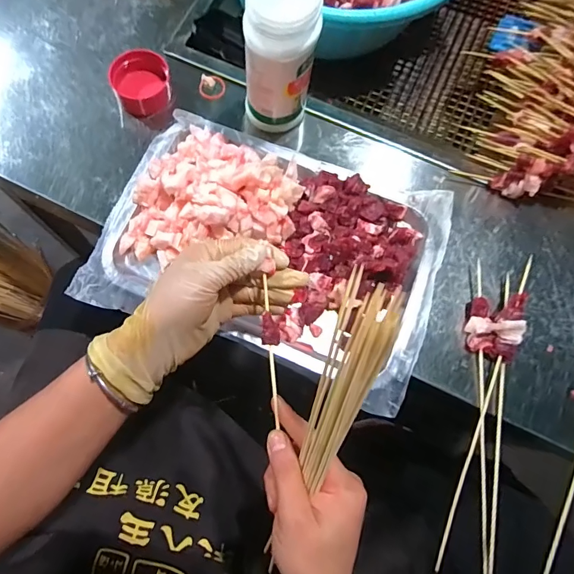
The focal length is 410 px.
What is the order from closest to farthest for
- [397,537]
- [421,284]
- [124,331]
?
[124,331] → [421,284] → [397,537]

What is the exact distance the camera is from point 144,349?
28.6 centimetres

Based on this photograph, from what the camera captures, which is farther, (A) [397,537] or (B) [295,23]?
(A) [397,537]

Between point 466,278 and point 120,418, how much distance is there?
356 mm

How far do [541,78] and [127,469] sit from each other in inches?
23.92

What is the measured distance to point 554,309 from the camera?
449 millimetres

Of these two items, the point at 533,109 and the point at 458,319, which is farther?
the point at 533,109

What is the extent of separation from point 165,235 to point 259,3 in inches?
8.28

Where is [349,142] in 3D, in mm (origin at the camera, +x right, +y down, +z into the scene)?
(67, -162, 477)

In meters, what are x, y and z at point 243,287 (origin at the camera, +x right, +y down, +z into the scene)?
(-0.037, 0.001, 0.335)

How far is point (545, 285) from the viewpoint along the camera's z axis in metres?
0.458

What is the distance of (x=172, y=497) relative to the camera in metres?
0.445

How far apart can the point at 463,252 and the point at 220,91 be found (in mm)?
325

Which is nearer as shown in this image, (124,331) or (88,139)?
(124,331)

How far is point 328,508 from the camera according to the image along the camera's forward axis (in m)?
0.272

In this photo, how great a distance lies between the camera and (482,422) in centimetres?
40.9

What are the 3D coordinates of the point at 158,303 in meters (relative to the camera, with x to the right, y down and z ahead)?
(-0.094, 0.012, 0.289)

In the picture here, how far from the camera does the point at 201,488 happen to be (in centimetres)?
48.1

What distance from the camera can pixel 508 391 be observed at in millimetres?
423

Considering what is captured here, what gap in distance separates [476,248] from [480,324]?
3.44 inches

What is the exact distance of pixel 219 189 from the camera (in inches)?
15.46

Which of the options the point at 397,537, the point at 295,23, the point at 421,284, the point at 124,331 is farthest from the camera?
the point at 397,537

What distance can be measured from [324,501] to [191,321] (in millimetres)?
147
